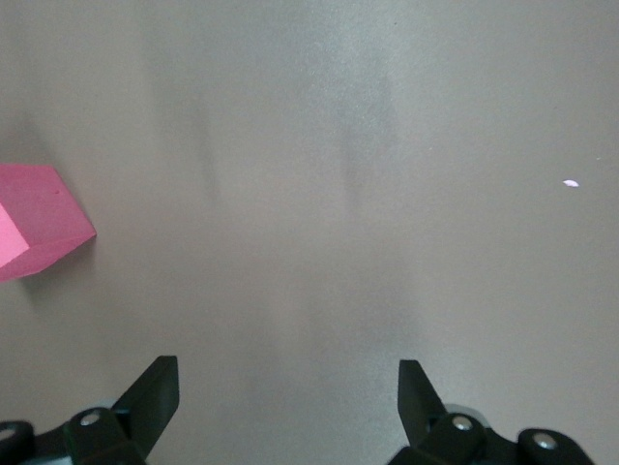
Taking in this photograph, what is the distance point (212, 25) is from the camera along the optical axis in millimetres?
251

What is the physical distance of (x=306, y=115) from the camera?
0.831 ft

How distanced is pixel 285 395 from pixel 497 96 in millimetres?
256

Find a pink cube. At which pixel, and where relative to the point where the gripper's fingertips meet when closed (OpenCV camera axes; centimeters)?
(34,232), offset (-16.2, -6.5, 6.6)

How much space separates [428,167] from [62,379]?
326 millimetres

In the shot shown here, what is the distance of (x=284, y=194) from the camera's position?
262 mm

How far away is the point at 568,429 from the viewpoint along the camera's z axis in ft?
0.874

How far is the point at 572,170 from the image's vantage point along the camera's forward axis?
24.3 centimetres

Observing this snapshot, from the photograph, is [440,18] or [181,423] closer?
[440,18]

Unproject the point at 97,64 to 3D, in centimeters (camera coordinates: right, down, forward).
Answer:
(-15.2, -12.1, 26.2)

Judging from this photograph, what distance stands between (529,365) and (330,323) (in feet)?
0.471

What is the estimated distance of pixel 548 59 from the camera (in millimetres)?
235

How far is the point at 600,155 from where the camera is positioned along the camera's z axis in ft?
0.788

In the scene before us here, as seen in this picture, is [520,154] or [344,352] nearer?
[520,154]

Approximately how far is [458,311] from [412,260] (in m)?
0.049

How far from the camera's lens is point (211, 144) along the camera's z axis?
0.262m

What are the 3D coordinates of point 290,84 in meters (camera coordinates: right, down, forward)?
(-0.015, -0.102, 0.252)
